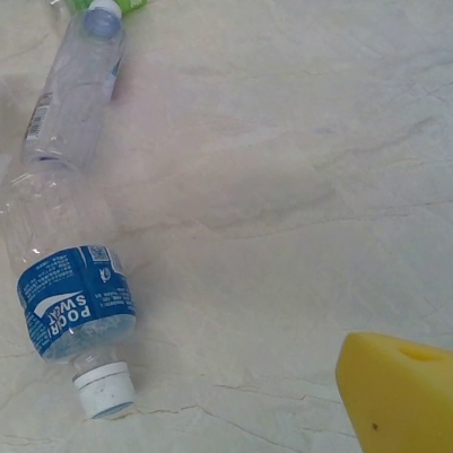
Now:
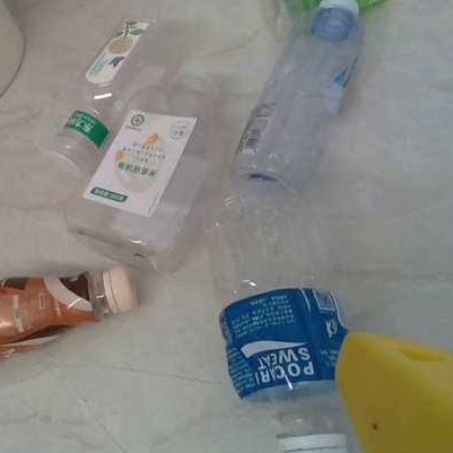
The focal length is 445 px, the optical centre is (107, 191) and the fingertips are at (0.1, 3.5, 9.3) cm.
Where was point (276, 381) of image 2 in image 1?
[62, 330]
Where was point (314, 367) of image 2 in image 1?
[90, 310]
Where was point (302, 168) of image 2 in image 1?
[81, 147]
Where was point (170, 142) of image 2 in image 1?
out of view
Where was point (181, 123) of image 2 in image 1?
out of view
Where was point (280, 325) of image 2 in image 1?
[61, 281]
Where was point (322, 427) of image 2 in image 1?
[106, 360]
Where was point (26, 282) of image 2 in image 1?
out of view
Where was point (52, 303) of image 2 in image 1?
out of view
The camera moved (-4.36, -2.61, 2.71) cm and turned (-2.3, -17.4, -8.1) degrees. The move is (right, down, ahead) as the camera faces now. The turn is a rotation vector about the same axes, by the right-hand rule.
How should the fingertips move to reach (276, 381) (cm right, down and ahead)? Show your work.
Match in image 1: (62, 330)
Lens distortion: small
With the camera's turn undone = (62, 330) rotated by (2.3, 17.4, 8.1) degrees = (180, 314)
Shift in x = 180 - 276 = -96 px
Pixels from centre = 180 - 107 = 73 px
Depth = (focal length * move right - pixels from centre * move ahead) / shift = (445 * (-4.36) - 73 * 2.71) / (-96) = (-1940.2 - 197.83) / (-96) = -2138.03 / (-96) = 22.3 cm
Right of the camera = (x - centre x) * depth / focal length = (276 - 107) * 22.3 / 445 = 8.5 cm
Down from the camera = (y - centre y) * depth / focal length = (381 - 191) * 22.3 / 445 = 9.5 cm
From the fingertips = (right, down, depth) - fingertips = (8.5, 9.5, 22.3) - (0.1, 3.5, 9.3) = (8.4, 6.0, 13.0) cm
Is that point where the fingertips would close? no
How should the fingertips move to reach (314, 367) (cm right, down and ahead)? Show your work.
Match in image 1: (90, 310)
Lens distortion: small
With the camera's turn undone = (90, 310) rotated by (2.3, 17.4, 8.1) degrees = (211, 300)
Shift in x = 211 - 314 = -103 px
Pixels from centre = 211 - 107 = 104 px
Depth = (focal length * move right - pixels from centre * move ahead) / shift = (445 * (-4.36) - 104 * 2.71) / (-103) = (-1940.2 - 281.84) / (-103) = -2222.04 / (-103) = 21.6 cm
Right of the camera: about 10.1 cm
Down from the camera: about 8.7 cm
From the fingertips = (right, down, depth) - fingertips = (10.1, 8.7, 21.6) - (0.1, 3.5, 9.3) = (10.0, 5.2, 12.3) cm
Is that point where the fingertips would close? no
